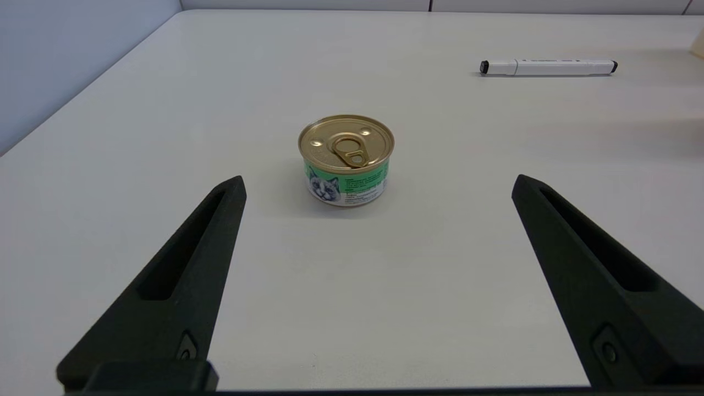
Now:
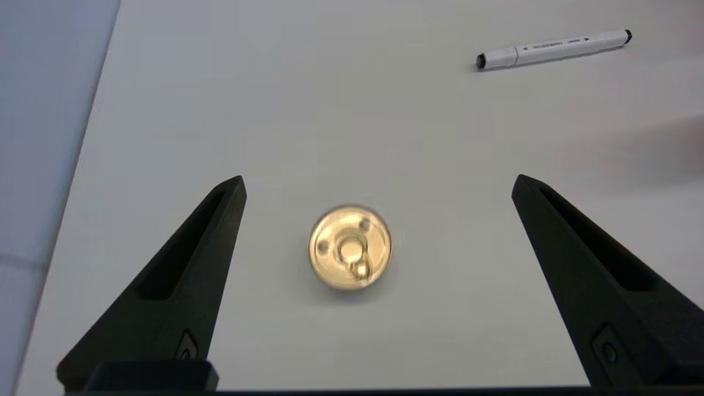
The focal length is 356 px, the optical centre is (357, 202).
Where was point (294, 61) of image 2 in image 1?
[313, 57]
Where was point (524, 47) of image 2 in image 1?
[523, 59]
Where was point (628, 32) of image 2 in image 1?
[614, 62]
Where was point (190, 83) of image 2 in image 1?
[213, 59]
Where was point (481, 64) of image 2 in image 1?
[484, 68]
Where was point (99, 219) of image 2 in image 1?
[78, 130]
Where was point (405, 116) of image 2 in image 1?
[412, 94]
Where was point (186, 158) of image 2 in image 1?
[190, 100]
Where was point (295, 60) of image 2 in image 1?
[314, 56]
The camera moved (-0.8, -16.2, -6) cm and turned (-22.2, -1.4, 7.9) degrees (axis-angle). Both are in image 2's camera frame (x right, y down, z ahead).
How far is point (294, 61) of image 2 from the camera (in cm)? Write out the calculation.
Match in image 1: (313, 57)
Lens distortion: small
With the camera's turn undone = (313, 57) rotated by (22.2, 1.4, -7.9) degrees = (274, -134)
Shift in y = -134 - 61 = -195 px
Pixels from centre = -134 - 202 = -336 px
Depth = (focal length * move down - pixels from centre * move ahead) / shift = (356 * (-16.2) - (-336) * (-6)) / (-195) = (-5767.2 - 2016) / (-195) = -7783.2 / (-195) = 39.9 cm
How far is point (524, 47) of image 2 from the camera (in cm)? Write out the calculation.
Match in image 1: (523, 59)
Lens distortion: small
With the camera's turn undone = (523, 59) rotated by (22.2, 1.4, -7.9) degrees = (548, -180)
Shift in y = -180 - 47 = -227 px
Pixels from centre = -180 - 202 = -382 px
Depth = (focal length * move down - pixels from centre * move ahead) / shift = (356 * (-16.2) - (-382) * (-6)) / (-227) = (-5767.2 - 2292) / (-227) = -8059.2 / (-227) = 35.5 cm
